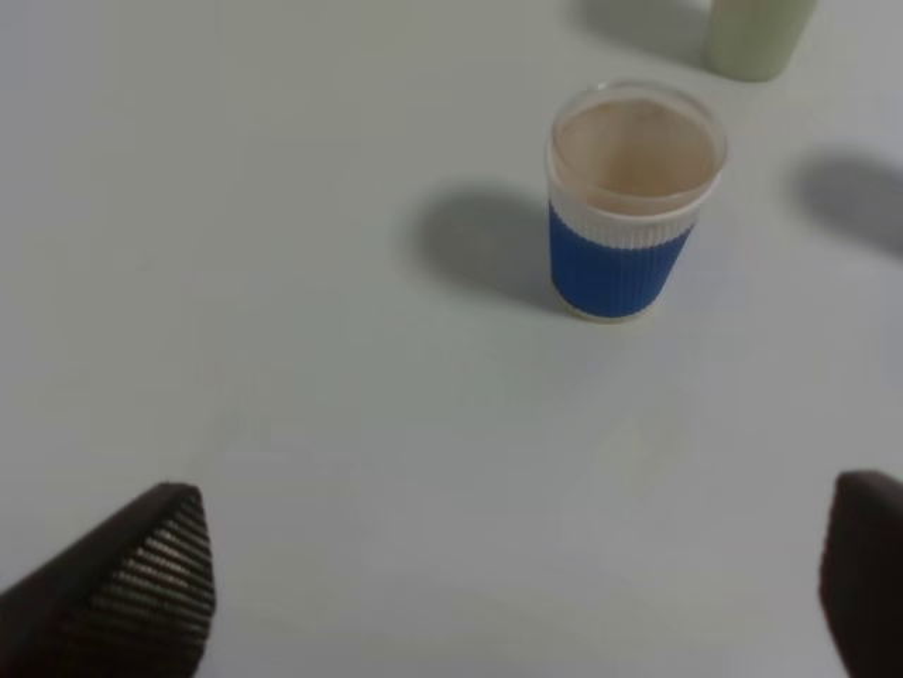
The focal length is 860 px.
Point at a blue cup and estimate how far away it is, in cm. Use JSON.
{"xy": [638, 151], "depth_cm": 23.0}
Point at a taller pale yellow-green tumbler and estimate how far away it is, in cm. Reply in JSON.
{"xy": [754, 34], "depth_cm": 30.5}
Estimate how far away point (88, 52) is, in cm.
33.5
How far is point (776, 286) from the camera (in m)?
0.27
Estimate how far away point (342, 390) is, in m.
0.25
